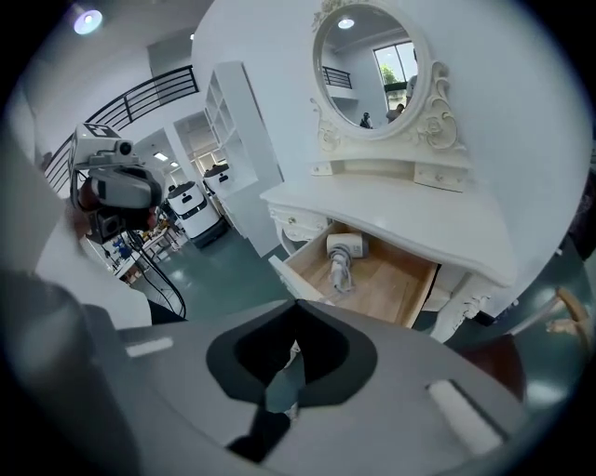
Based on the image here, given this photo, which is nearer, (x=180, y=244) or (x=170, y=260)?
(x=170, y=260)

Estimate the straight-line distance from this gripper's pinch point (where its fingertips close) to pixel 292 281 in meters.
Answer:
0.201

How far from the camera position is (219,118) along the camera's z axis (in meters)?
1.268

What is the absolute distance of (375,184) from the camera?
18.84 inches

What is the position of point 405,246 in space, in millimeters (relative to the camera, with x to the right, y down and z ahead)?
(231, 23, 260)

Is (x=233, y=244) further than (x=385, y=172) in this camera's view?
Yes

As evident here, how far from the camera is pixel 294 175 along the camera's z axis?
47.26 inches

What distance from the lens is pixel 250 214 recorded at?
1.354 meters

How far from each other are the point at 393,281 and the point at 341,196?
1.043ft

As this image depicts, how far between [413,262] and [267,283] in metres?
1.237

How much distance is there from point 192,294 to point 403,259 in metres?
2.153

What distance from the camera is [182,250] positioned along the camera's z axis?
8.578 ft

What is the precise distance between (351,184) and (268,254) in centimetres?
130.0

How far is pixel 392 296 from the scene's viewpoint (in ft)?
0.954

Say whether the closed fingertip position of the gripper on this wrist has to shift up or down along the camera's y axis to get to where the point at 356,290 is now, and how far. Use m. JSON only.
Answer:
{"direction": "down", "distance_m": 0.088}

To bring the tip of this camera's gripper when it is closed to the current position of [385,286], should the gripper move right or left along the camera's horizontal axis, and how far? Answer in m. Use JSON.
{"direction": "right", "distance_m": 0.229}

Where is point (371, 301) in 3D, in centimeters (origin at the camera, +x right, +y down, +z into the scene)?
(17.6, 15.9, 30.1)

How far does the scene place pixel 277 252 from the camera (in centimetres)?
160.6

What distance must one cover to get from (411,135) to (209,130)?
5.260m

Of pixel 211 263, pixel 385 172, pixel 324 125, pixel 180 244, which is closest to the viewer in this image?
pixel 385 172

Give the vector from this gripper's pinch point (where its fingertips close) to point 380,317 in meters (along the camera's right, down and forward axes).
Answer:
(0.192, 0.131, 0.159)

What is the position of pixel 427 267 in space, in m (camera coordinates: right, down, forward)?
(0.345, 0.083, 0.292)

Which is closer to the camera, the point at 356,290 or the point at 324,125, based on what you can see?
the point at 356,290

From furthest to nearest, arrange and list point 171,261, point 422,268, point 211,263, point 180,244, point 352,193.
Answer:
point 180,244
point 171,261
point 211,263
point 352,193
point 422,268

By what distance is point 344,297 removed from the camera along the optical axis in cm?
33.1

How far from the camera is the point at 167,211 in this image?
2.850m

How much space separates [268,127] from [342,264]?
4.608ft
